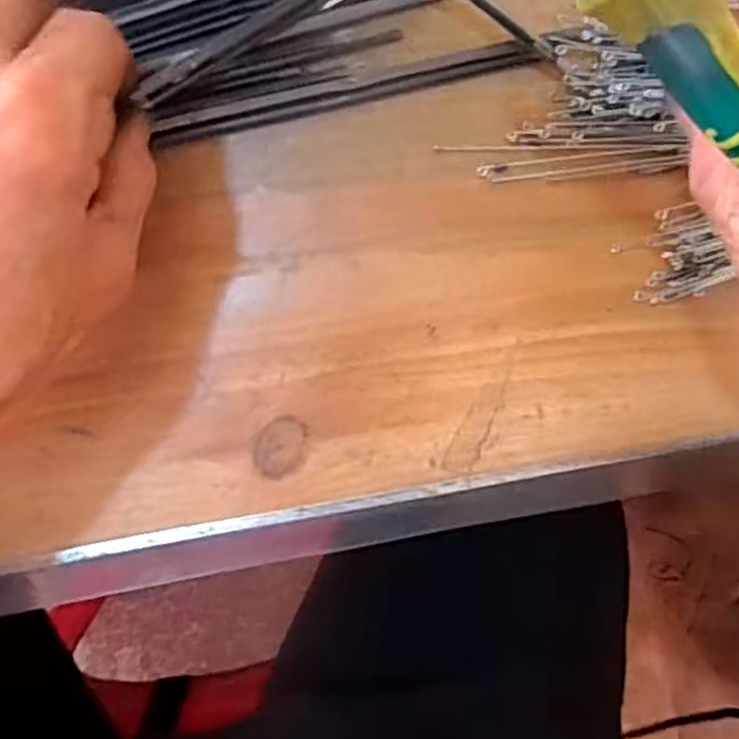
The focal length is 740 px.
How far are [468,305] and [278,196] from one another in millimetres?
76

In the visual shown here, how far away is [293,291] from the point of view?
254mm

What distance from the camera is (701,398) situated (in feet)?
0.854

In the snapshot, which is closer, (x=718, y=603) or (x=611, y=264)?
(x=611, y=264)

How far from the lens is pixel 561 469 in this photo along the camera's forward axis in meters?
0.259

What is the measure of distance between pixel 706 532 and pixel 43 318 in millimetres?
495

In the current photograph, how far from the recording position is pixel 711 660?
0.530 metres

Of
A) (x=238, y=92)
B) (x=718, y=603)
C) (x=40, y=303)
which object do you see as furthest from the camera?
(x=718, y=603)

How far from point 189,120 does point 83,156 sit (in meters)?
0.081

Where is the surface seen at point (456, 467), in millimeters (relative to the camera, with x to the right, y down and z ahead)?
(31, 33, 257)

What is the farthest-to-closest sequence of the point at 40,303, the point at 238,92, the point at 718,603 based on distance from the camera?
the point at 718,603
the point at 238,92
the point at 40,303

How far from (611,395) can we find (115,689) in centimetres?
35.1

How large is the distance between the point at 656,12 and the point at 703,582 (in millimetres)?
492

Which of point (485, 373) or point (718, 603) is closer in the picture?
point (485, 373)

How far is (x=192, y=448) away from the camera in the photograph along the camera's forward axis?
25.3 cm

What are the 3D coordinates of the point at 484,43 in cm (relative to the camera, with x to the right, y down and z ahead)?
(4.1, -11.7, 25.5)

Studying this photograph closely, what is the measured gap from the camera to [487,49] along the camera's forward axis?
25.3 centimetres

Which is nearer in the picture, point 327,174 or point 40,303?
point 40,303

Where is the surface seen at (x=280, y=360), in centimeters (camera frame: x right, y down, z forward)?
(-2.9, -0.4, 25.4)

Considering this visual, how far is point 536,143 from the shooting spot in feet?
0.834

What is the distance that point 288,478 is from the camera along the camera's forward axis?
25.5 cm

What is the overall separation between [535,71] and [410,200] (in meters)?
0.066

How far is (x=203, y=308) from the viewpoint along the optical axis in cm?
25.2
